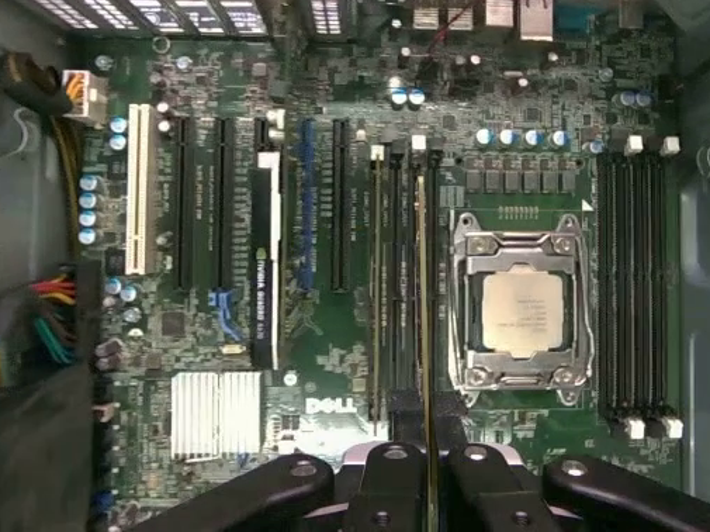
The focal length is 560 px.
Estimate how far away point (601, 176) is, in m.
0.303
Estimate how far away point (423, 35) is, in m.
0.298
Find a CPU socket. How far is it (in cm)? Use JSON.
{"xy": [519, 307], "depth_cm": 29.2}
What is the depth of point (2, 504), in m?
0.198
